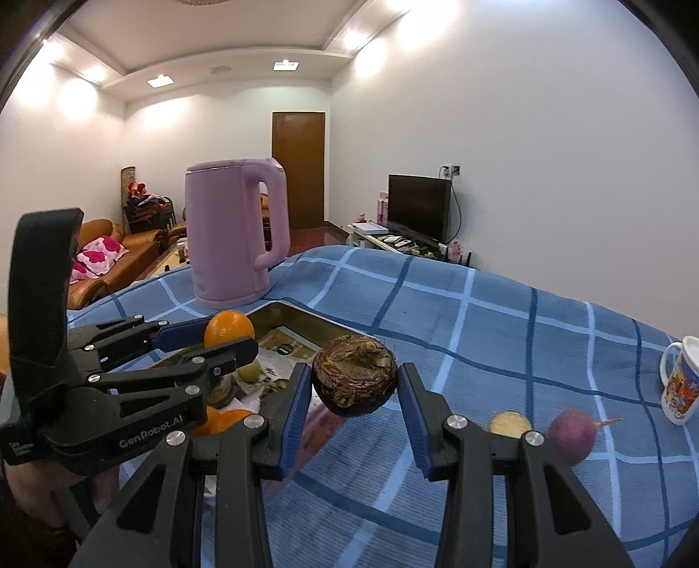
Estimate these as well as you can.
Tell me how far into the scene the spot at (516, 109) sits, measured from the camera.
The range from the camera to the spot at (516, 109) is 0.99 m.
Give me the direct distance from the spot at (330, 223) to the spot at (516, 109).
The actual distance between the spot at (330, 223) and the spot at (516, 109) is close to 3.53 m.
Estimate the true distance between the spot at (156, 239) and the spot at (394, 234).
The spot at (394, 234) lies at a distance from the spot at (156, 239) of about 2.78 m.
camera-to-spot at (394, 234) minus camera-to-spot at (527, 271)?
The additional distance from the camera to the spot at (394, 234), beyond the spot at (527, 271), is 0.96 m.
Let me know the depth of the spot at (498, 233).
Relative to the camera, the spot at (498, 233) sits at a depth of 1.38 m.
At what distance from the camera does the spot at (156, 239) appear?
Seen from the camera, the spot at (156, 239) lies at a depth of 2.57 m.
Which one is more in the foreground, the spot at (330, 223) or the spot at (537, 194)?
Depth-wise, of the spot at (330, 223) and the spot at (537, 194), the nearer is the spot at (537, 194).
